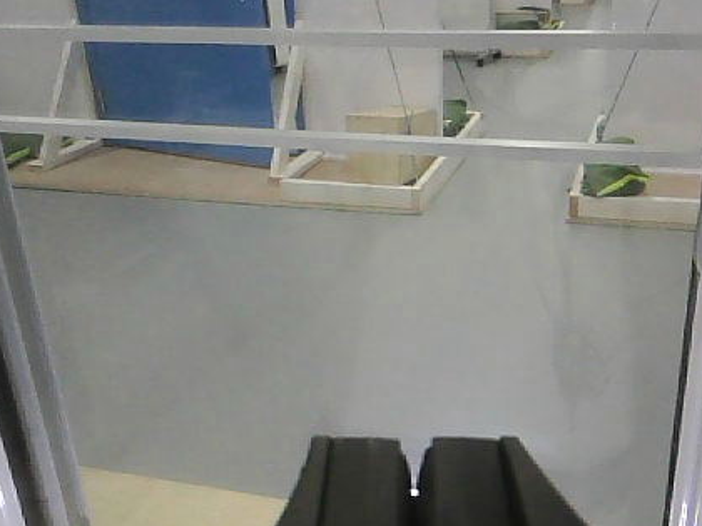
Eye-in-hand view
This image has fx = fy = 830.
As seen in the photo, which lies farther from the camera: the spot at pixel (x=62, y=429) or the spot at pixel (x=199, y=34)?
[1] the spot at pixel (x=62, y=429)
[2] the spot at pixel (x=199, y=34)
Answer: 1
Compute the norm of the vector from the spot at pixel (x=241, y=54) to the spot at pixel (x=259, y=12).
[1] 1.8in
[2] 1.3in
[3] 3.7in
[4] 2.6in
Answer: 2
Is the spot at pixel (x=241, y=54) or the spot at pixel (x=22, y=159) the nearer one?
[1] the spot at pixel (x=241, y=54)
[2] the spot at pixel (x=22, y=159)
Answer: 1
